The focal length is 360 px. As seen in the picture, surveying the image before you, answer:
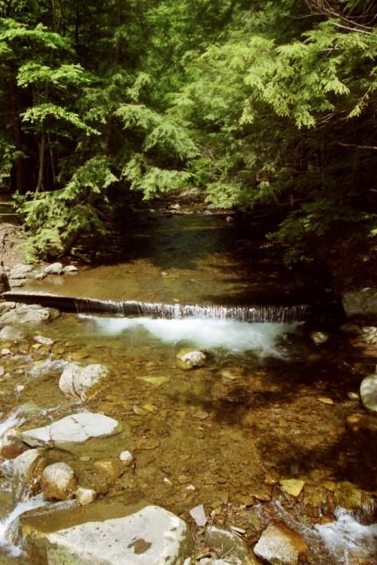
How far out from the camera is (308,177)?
8435 millimetres

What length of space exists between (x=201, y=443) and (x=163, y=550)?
5.93 ft

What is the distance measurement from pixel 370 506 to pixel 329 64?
18.2 ft

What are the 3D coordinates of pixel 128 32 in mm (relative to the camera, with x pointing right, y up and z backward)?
(-1768, 7317, -10637)

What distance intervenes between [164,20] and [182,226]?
831 centimetres

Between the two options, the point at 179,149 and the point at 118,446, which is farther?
the point at 179,149

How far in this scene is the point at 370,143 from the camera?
8.13 m

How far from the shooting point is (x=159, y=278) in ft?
36.2

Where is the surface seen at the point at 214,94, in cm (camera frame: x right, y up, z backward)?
(56, 413, -803)

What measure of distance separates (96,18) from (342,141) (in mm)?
9655

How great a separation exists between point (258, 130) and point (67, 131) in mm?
7176

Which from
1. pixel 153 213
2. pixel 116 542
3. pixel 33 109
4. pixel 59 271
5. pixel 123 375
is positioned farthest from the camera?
pixel 153 213

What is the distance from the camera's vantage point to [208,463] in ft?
15.2

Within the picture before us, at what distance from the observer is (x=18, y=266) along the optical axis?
427 inches

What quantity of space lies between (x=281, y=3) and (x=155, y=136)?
4.08m

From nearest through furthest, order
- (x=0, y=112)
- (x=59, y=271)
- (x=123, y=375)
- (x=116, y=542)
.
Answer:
(x=116, y=542) → (x=123, y=375) → (x=59, y=271) → (x=0, y=112)

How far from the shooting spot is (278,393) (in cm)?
614

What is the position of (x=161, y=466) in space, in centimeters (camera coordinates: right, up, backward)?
(-36, -239, -456)

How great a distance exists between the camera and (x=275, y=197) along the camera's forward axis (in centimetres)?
929

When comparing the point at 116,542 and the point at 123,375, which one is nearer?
the point at 116,542

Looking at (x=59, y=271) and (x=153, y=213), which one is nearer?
(x=59, y=271)

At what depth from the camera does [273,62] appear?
5.54m

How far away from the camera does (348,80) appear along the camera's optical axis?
18.0 feet
